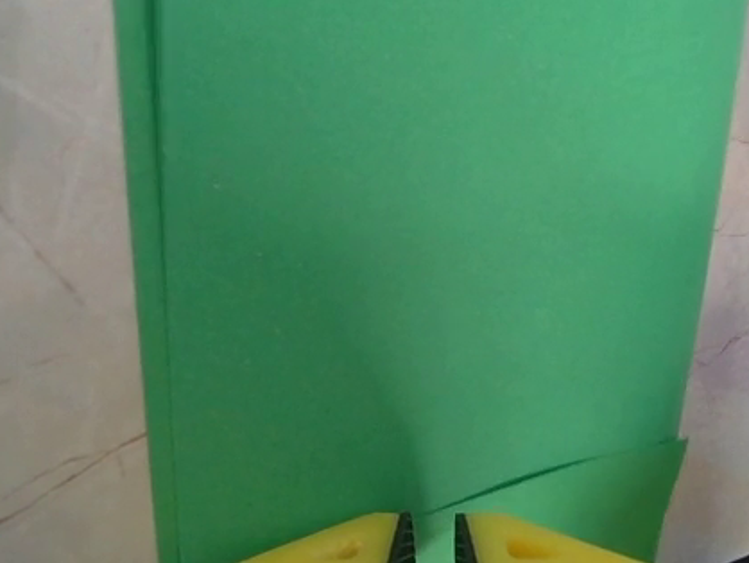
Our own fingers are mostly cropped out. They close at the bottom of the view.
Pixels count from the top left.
Input: How far left or right should I steer the arm to line up with the green paper at x=608, y=502?
Output: right by 3.2 cm
Input: In the image from the wrist camera, what shift lines the gripper up on the green sheet at x=429, y=81?
Output: left by 0.0 cm, up by 5.7 cm
Input: i need the depth for the green sheet at x=429, y=81
Output: 8.3 cm
Input: Estimate the camera's range to the green paper at x=608, y=502.
Output: 12.5 cm
